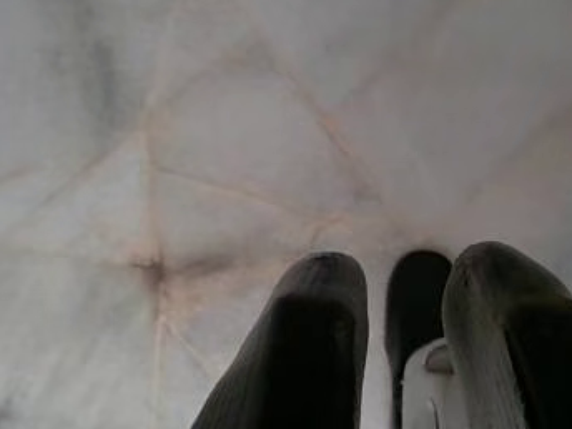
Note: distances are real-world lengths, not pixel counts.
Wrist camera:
Checking: how far is the spot at x=566, y=107 from the spot at x=378, y=255? Tell me briefly. Answer: They're about 22.9cm apart.
How much distance separates the camera from the spot at x=17, y=107? Tell me briefly. Answer: 71.9cm or so.
Less than 200cm between the lens and the spot at x=192, y=142? Yes or no? Answer: Yes
Can you estimate how far the spot at x=193, y=212 is from the spot at x=401, y=296? Tell me briefly. Answer: ~22.1cm
Where along the depth axis is the spot at x=566, y=107, counting from the camera? Tell me briefly. Answer: Approximately 62.5cm.
Check whether the distance from the camera to the spot at x=118, y=142 is below 29cm. Yes or no? Answer: No
